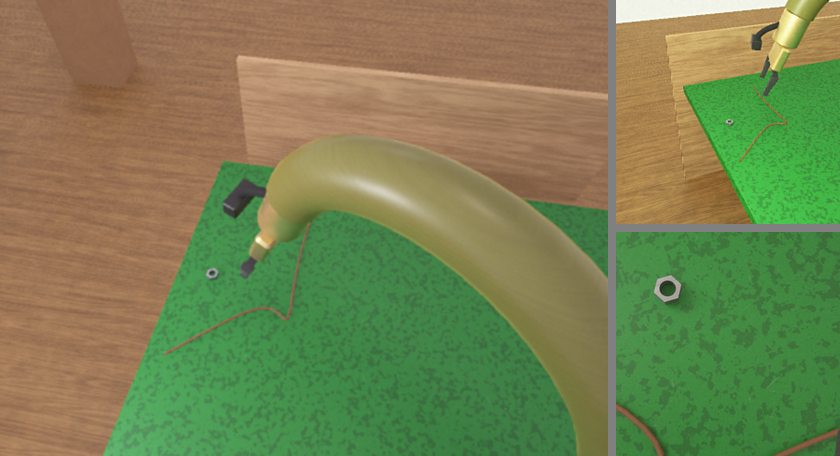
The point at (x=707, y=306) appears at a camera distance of 8.7 inches.
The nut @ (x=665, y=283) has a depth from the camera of 8.4 inches.
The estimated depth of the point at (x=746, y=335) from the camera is 8.7 inches.
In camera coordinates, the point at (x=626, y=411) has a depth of 7.9 inches.
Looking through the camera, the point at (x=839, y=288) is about 9.2 inches away.
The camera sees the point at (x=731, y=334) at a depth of 8.7 inches.
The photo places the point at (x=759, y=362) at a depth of 8.6 inches.
